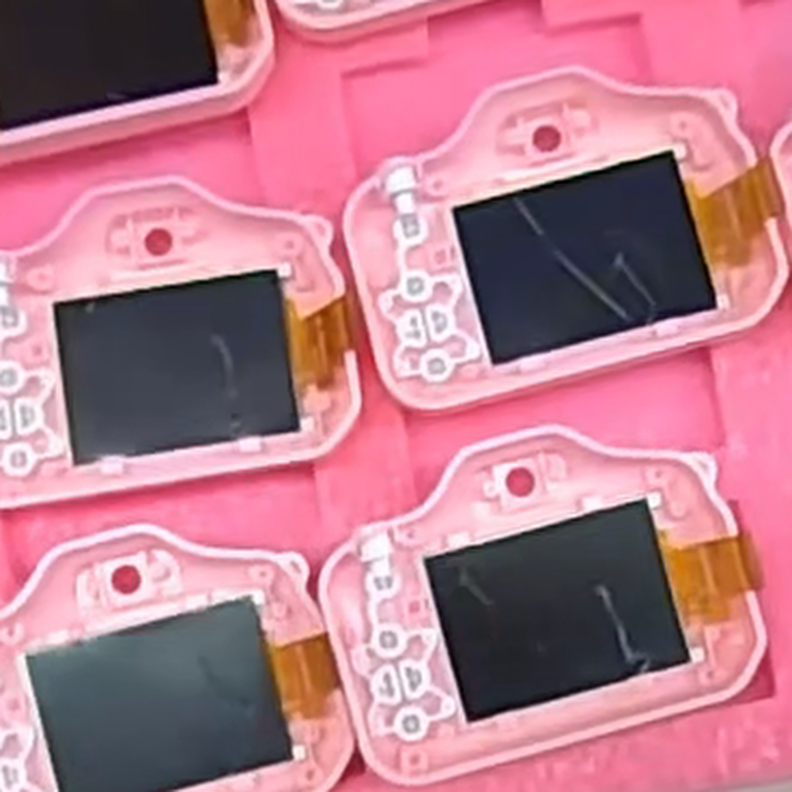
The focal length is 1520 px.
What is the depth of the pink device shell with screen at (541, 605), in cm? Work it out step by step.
Endpoints: (331, 648), (738, 534)
Real span ≈ 8.5 cm
Span in pixels = √((738 - 331)² + (648 - 534)²) = 423 px
Depth = focal length × real span / span in pixels = 1520 × 8.5 / 423 = 30.5 cm
